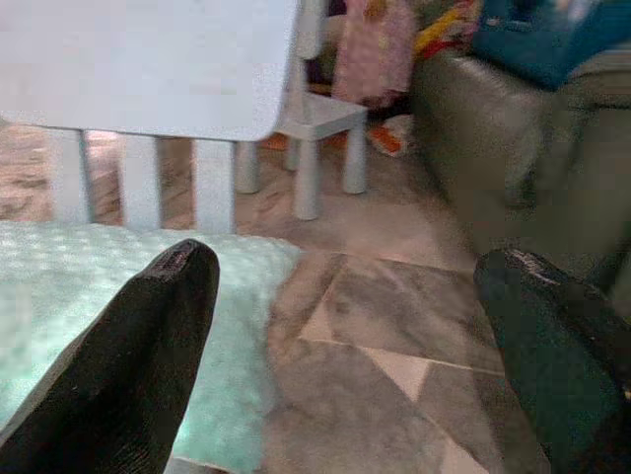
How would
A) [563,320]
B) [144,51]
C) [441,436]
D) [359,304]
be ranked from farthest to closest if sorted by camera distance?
[359,304] > [441,436] > [144,51] > [563,320]

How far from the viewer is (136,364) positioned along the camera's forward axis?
59mm

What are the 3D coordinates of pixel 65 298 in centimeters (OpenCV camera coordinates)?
(-21.7, 5.8, 34.2)

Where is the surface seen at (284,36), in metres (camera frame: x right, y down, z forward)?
(-0.034, -0.202, 0.412)

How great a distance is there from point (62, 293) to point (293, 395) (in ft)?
1.568

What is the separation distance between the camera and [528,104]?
2.538 feet

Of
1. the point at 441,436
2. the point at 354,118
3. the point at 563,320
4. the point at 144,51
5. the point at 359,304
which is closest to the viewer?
the point at 563,320

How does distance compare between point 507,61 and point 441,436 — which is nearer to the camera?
point 441,436

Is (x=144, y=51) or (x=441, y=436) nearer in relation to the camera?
(x=144, y=51)

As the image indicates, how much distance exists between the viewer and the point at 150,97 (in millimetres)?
442

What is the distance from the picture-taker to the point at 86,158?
1.587ft

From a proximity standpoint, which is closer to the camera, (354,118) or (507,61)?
(507,61)

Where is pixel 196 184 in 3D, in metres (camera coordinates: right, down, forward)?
(-0.144, -0.057, 0.478)

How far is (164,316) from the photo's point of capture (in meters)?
0.068

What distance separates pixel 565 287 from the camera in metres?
0.075

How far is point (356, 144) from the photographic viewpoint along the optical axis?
4.071 feet

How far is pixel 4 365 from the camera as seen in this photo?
0.307 metres

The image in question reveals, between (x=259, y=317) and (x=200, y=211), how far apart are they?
18.4 centimetres

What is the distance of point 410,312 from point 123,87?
0.704 m

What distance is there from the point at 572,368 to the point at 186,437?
0.295 meters

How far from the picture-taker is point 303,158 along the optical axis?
109.8 cm

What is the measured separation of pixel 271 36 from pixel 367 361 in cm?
60.7

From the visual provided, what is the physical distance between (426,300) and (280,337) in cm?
34.7
